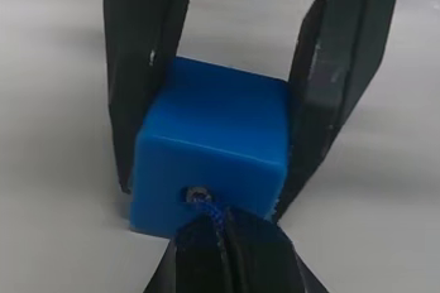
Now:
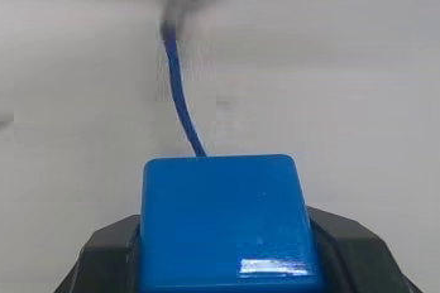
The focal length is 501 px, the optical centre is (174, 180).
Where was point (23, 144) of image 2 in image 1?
out of view
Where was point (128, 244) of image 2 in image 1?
on the gripper
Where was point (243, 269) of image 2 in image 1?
moved
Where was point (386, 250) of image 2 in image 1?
on the gripper
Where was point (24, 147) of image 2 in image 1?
out of view
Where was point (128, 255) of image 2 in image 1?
on the gripper
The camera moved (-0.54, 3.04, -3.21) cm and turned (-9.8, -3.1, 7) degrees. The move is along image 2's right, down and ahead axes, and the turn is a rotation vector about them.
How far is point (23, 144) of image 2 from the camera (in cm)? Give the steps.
In image 1: out of view, so can't triangulate
Depth by eye ≈ 13.1 cm
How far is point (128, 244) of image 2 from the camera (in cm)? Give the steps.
In image 1: it moves with the camera, so can't triangulate
Depth by eye ≈ 7.8 cm
